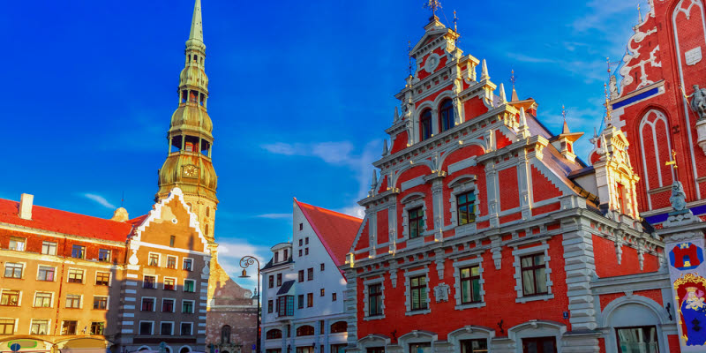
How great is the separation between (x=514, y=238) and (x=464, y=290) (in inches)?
150

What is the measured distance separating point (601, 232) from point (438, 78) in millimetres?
12657

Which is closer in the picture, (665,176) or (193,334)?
(665,176)

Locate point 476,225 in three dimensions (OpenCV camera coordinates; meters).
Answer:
(5.86, 2.33, 27.98)

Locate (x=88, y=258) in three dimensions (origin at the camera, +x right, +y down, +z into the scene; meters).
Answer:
(-20.53, 6.34, 45.66)

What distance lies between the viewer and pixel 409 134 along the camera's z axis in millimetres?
33625

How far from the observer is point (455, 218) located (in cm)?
2917

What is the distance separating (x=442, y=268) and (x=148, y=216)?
99.9ft

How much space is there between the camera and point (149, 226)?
49.8 meters

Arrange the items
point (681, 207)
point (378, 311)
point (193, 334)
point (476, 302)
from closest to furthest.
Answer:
point (681, 207) < point (476, 302) < point (378, 311) < point (193, 334)

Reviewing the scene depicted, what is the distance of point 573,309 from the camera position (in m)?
23.0

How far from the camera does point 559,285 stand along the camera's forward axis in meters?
23.8

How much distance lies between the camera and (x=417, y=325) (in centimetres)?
2969

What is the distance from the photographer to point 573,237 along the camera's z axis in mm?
23641

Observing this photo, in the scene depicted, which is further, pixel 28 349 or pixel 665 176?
pixel 28 349

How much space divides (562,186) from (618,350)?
22.4 ft

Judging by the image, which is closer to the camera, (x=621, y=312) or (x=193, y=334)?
(x=621, y=312)

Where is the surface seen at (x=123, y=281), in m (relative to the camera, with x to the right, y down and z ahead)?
(-18.21, 8.39, 46.75)

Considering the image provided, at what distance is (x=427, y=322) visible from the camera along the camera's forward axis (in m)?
29.2

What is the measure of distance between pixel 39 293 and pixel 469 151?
107 feet

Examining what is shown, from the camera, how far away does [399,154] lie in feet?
110

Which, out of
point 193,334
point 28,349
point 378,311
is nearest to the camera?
point 378,311

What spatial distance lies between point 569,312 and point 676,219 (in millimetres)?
6725
